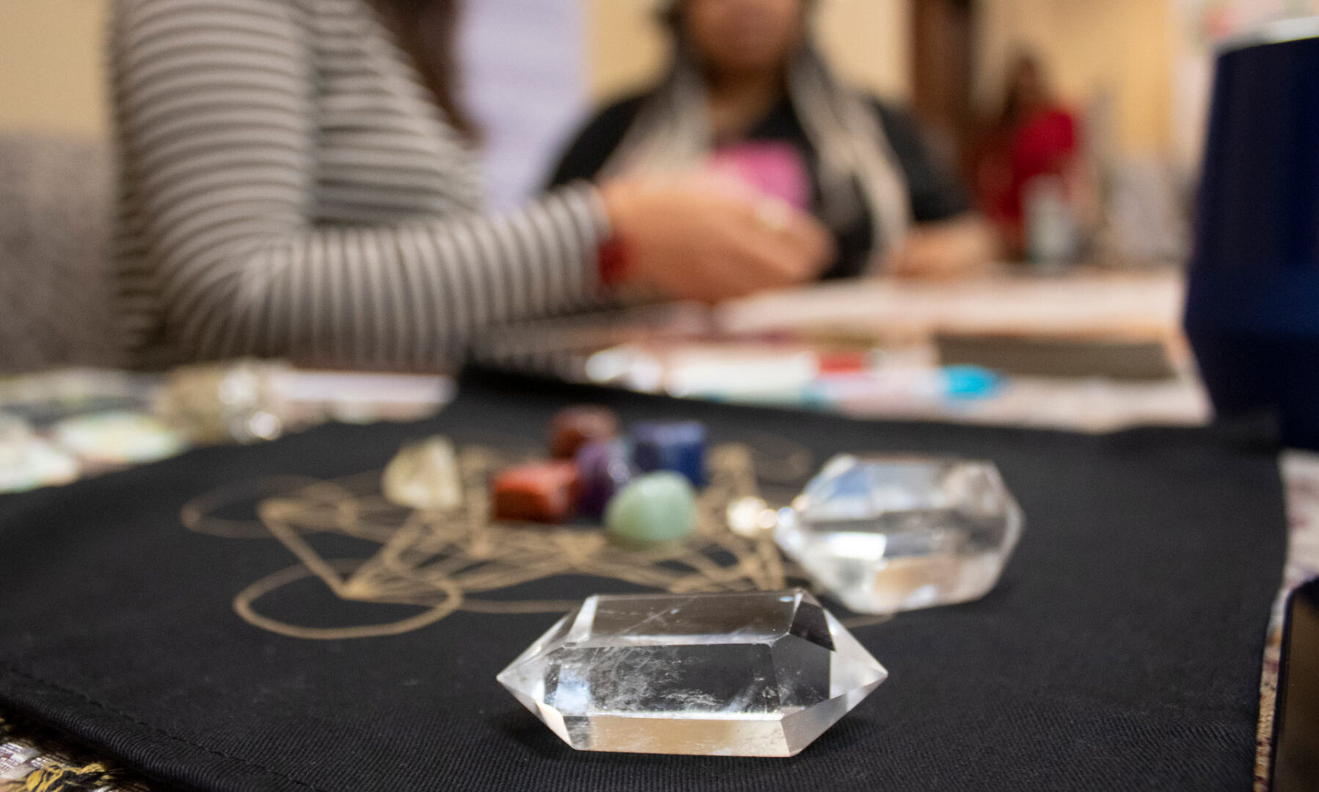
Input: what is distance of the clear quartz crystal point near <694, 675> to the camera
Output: Roughly 16.4 centimeters.
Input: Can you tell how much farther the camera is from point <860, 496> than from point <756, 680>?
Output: 5.8 centimeters farther.
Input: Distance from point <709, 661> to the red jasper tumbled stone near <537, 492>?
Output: 10.8 centimeters or so.
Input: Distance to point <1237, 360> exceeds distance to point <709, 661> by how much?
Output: By about 15.0 centimeters.
